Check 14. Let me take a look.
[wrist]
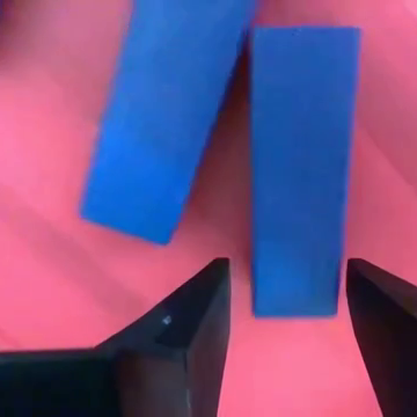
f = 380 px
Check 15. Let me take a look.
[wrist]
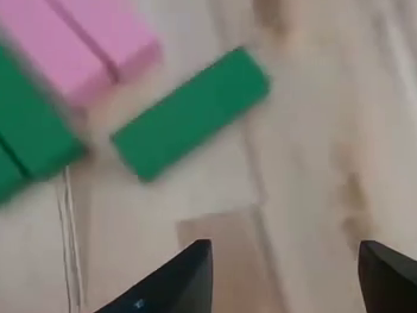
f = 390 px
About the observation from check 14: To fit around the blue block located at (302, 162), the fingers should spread 2.4cm.
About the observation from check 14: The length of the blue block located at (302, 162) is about 7.4cm.
